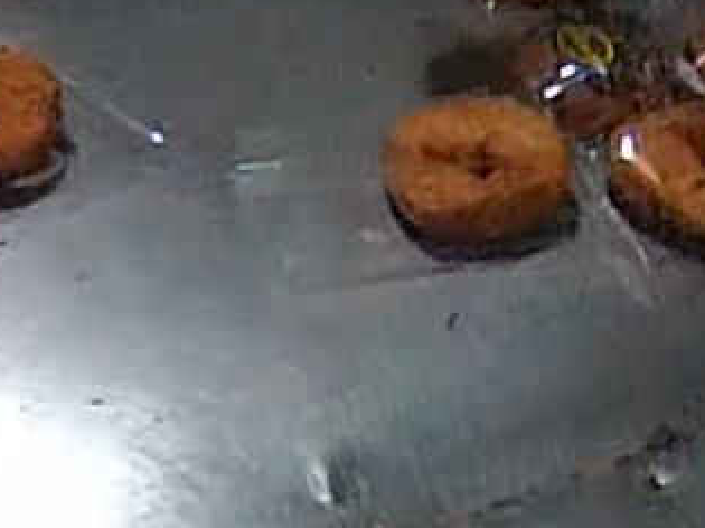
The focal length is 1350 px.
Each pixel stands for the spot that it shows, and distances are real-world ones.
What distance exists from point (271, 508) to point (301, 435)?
46mm

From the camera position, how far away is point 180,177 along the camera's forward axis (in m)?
0.79

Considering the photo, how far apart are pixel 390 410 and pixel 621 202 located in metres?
0.18

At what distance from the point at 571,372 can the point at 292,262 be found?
15.5 cm

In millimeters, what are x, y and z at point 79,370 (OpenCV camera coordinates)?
(-132, 52, 644)

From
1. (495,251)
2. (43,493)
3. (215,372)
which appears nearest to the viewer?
(43,493)

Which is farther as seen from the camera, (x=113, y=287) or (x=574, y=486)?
(x=113, y=287)

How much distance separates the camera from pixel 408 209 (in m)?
0.74

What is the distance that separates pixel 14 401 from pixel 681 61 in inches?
16.28

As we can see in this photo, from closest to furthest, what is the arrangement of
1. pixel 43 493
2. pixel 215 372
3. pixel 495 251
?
pixel 43 493 → pixel 215 372 → pixel 495 251

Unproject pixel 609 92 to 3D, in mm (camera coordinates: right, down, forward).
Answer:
(144, -96, 773)

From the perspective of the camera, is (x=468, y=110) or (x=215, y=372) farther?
(x=468, y=110)

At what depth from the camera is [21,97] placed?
0.76 m

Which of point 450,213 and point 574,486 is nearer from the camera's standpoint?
point 574,486

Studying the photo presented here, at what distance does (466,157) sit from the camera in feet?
2.42

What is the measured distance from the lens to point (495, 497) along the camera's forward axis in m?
0.62

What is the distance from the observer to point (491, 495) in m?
0.62

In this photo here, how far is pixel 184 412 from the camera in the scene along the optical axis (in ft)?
2.07

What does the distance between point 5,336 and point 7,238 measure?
8.4 centimetres

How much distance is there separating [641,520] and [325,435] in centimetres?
14.7

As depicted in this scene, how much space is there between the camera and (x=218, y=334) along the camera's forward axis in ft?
2.21

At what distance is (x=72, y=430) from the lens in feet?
2.02

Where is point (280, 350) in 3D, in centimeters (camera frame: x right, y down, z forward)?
(-3.6, 4.3, 67.0)
